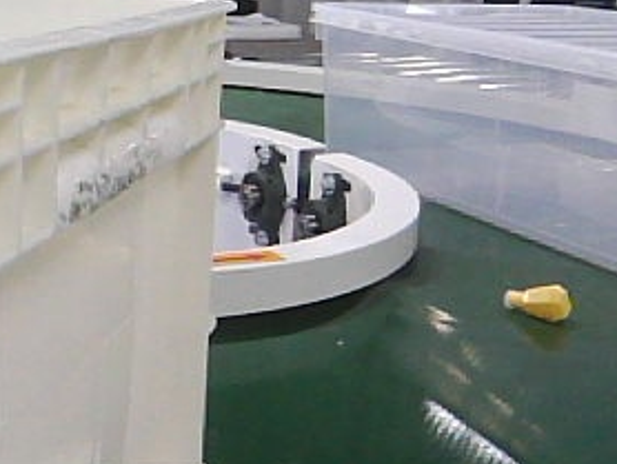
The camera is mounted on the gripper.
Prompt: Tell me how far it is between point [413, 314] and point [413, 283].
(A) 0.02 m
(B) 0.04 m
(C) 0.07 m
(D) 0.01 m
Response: C

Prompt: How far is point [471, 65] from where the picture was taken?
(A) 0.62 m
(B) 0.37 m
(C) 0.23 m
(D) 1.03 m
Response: D

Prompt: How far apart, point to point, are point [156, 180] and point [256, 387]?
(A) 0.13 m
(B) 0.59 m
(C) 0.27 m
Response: C

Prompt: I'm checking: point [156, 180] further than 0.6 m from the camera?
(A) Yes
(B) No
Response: B

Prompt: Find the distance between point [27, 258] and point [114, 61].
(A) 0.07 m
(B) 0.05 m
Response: A

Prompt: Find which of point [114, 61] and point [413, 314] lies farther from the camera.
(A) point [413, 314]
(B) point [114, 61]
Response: A

